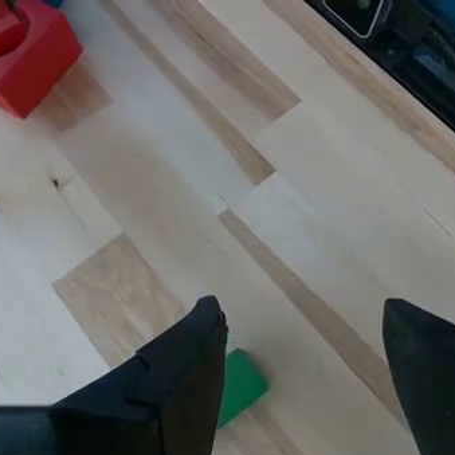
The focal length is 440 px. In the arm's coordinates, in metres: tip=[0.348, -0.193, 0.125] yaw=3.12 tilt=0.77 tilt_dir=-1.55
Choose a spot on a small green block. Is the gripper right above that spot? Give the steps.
Small green block: at (236, 387)
Spot straight below the gripper: (295, 380)
Gap right in the image: about -0.027 m
Gap up in the image: about -0.006 m
Image right, in the arm's axes = (cos(yaw), sin(yaw)) = (cos(3.12), sin(3.12)) = (-1.000, 0.022)
Image up, in the arm's axes = (-sin(yaw), cos(yaw)) = (-0.022, -1.000)
Move = gap right * image right + gap up * image up = -0.027 * (-1.000, 0.022) + (-0.006) * (-0.022, -1.000) = (0.027, 0.005) m
Goal = tip + move = (0.348, -0.193) + (0.027, 0.005) = (0.375, -0.188) m
Distance to move = sqrt(0.027^2 + 0.005^2) = 0.027 m
Lined up (within 0.02 m)? 0.027 >= 0.02, so no
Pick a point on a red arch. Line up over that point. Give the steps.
Red arch: at (7, 47)
Spot straight below the gripper: (295, 380)
Gap right in the image: about -0.171 m
Gap up in the image: about 0.190 m
Image right, in the arm's axes = (cos(yaw), sin(yaw)) = (cos(3.12), sin(3.12)) = (-1.000, 0.022)
Image up, in the arm's axes = (-sin(yaw), cos(yaw)) = (-0.022, -1.000)
Move = gap right * image right + gap up * image up = -0.171 * (-1.000, 0.022) + 0.190 * (-0.022, -1.000) = (0.167, -0.194) m
Goal = tip + move = (0.348, -0.193) + (0.167, -0.194) = (0.515, -0.387) m
Distance to move = sqrt(0.167^2 + (-0.194)^2) = 0.256 m
Lined up to begin with (within 0.02 m)? 0.256 >= 0.02, so no
